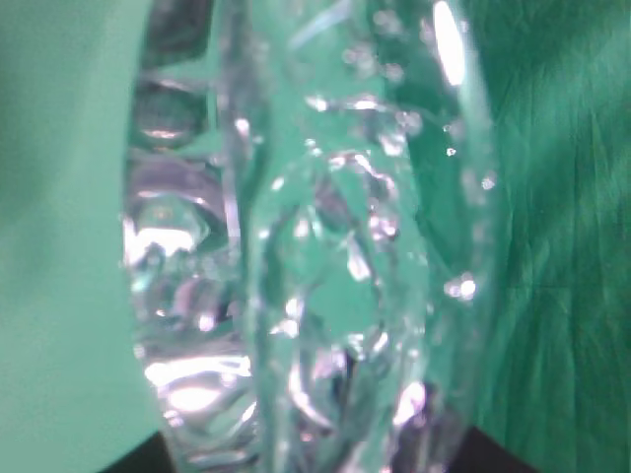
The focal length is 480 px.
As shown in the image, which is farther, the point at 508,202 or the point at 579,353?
the point at 508,202

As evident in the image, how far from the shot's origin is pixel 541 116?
380 mm

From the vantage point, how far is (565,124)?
371mm

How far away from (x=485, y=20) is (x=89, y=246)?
0.37m

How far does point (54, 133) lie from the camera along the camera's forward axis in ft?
0.59

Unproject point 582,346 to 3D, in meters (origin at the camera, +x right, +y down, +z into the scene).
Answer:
(0.182, 0.088, 0.337)

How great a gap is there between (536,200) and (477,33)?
15.6 cm

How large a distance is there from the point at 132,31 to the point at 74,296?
12.0 cm

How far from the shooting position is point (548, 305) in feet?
1.15

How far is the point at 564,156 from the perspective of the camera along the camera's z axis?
0.37 metres

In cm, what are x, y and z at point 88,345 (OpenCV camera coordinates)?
(-8.9, 4.9, 19.0)

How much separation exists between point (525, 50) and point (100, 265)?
14.19 inches

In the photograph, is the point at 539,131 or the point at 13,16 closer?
the point at 13,16

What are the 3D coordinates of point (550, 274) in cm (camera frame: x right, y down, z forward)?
(17.0, 4.0, 35.5)

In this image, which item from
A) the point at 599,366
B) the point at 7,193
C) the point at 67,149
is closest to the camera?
the point at 7,193

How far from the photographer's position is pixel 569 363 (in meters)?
0.34

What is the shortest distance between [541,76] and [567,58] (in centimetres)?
2.2

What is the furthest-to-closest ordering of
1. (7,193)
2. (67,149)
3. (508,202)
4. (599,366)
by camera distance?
(508,202)
(599,366)
(67,149)
(7,193)

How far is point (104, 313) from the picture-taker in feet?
0.65

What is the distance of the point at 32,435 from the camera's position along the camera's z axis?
168mm

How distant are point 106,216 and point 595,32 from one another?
375 mm

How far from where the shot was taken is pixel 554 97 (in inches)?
14.89

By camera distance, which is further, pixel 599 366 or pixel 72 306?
pixel 599 366
